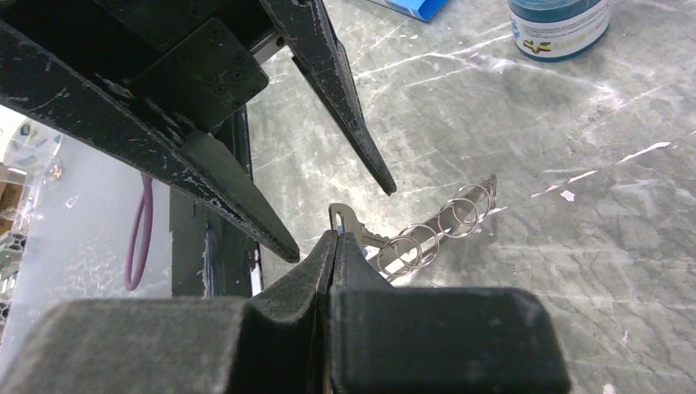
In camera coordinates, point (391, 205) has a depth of 28.9 centimeters.
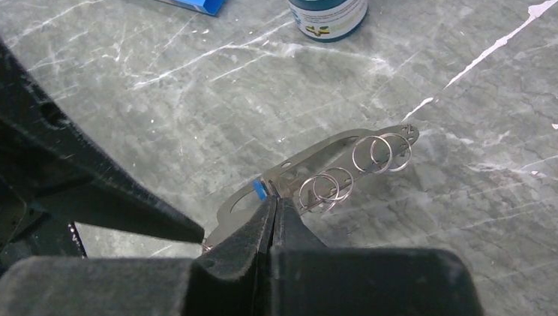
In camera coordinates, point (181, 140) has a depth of 30.0 centimeters.
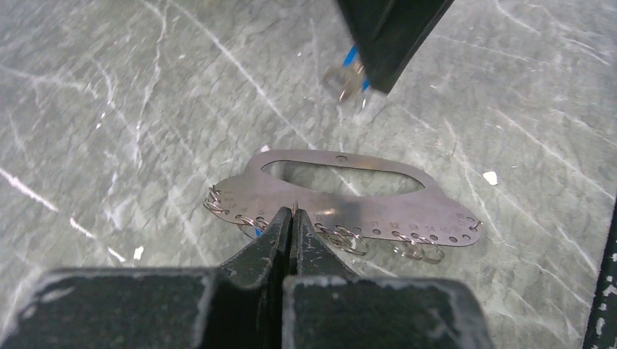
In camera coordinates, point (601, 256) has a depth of 18.6 centimeters.
